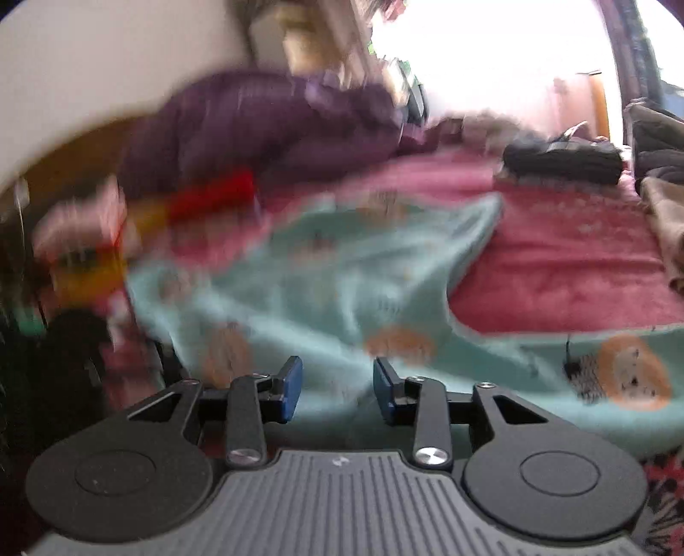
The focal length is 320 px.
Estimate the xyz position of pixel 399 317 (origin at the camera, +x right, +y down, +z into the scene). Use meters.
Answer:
(0.048, 0.023, 0.251)

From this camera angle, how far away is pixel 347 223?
407 millimetres

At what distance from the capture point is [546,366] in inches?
6.63

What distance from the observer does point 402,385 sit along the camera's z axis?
0.338 feet

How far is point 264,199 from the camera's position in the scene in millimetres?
780

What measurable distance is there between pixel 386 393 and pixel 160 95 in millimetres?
1984

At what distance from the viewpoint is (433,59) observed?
259.1cm

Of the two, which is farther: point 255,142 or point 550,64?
point 550,64

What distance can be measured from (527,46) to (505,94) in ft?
2.132

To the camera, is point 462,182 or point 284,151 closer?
point 462,182

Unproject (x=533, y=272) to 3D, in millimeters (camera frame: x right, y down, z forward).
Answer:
(175, -15, 248)

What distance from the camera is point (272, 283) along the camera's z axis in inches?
13.97

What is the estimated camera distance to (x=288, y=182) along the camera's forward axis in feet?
2.671

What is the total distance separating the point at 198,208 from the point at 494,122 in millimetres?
762

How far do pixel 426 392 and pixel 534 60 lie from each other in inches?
144.85

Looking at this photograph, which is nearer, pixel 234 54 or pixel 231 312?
pixel 231 312

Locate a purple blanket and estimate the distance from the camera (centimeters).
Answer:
(265, 123), 77.5 centimeters

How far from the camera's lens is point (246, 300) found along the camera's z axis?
1.109ft

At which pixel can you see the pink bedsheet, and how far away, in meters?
(569,265), 0.237 meters
